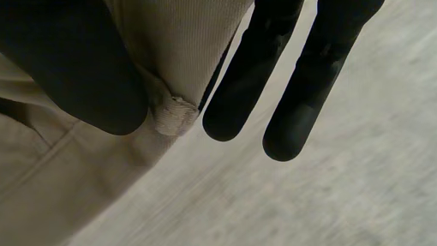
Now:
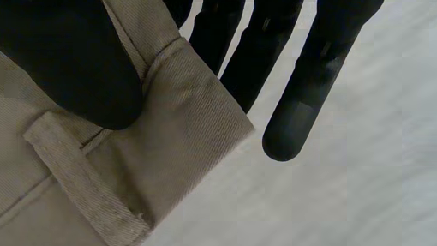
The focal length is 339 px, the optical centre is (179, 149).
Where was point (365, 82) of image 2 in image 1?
[366, 240]
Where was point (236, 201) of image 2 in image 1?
out of view
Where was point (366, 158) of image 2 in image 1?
out of view
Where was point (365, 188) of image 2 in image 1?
out of view
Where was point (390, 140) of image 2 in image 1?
out of view
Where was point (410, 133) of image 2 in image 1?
out of view
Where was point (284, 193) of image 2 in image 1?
out of view
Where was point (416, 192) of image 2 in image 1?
out of view
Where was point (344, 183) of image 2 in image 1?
out of view
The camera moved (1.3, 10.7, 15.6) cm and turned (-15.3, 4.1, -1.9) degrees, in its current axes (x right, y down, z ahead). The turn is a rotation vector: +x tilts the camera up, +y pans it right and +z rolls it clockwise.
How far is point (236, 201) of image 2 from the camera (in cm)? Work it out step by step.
In image 1: out of view, so can't triangulate
Estimated depth ≈ 53.7 cm
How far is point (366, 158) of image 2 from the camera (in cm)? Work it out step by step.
In image 1: out of view, so can't triangulate
Estimated depth ≈ 49.9 cm
